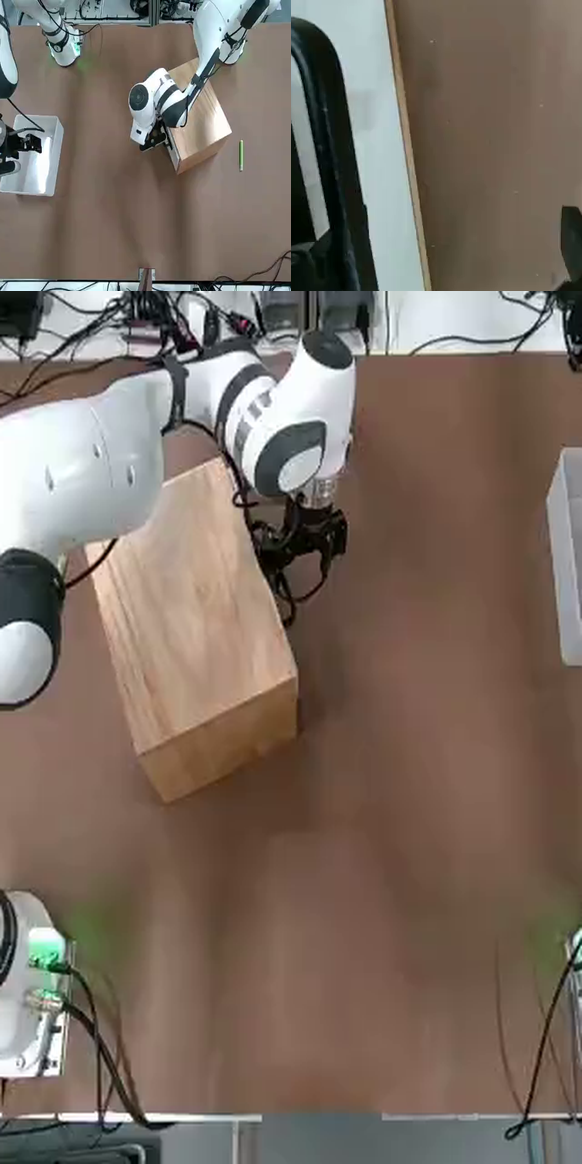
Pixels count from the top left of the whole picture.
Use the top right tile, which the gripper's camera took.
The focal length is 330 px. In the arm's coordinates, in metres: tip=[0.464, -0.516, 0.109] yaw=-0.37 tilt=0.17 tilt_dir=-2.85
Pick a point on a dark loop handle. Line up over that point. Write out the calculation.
Dark loop handle: at (324, 116)
Going straight down, the gripper lands at: (496, 136)
Offset right in the picture ≈ -0.027 m
Offset up in the picture ≈ 0.061 m
Picture right, in the arm's axes = (cos(yaw), sin(yaw)) = (cos(-0.37), sin(-0.37)) = (0.932, -0.362)
Picture up, in the arm's axes = (-sin(yaw), cos(yaw)) = (0.362, 0.932)
Move = offset right × picture right + offset up × picture up = -0.027 × (0.932, -0.362) + 0.061 × (0.362, 0.932) = (-0.003, 0.067) m
New position = tip + move = (0.464, -0.516) + (-0.003, 0.067) = (0.461, -0.449) m
Length of the move = √((-0.003)² + 0.067²) = 0.067 m
Lined up before moving (within 0.02 m)? 0.067 ≥ 0.02, so no
